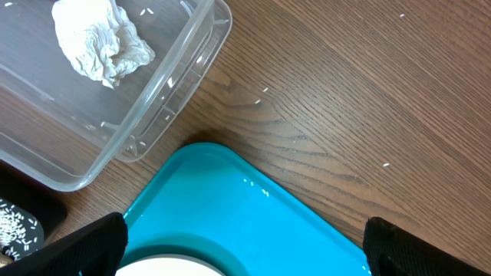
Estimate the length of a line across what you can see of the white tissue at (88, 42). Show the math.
Real size ≈ 6.5 cm
Endpoints: (67, 58), (127, 15)
Apparent size = √((127 - 67)² + (58 - 15)²) = 74 px
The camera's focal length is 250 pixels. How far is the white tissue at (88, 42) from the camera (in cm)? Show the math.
Distance from the camera = focal length · real size / apparent size = 250 · 6.5 / 74 = 22.0 cm
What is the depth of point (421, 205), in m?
0.294
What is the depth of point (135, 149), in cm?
26.6
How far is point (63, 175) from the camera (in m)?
0.268
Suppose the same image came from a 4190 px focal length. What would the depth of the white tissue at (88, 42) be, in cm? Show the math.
Distance from the camera = focal length · real size / apparent size = 4190 · 6.5 / 74 = 368.0 cm
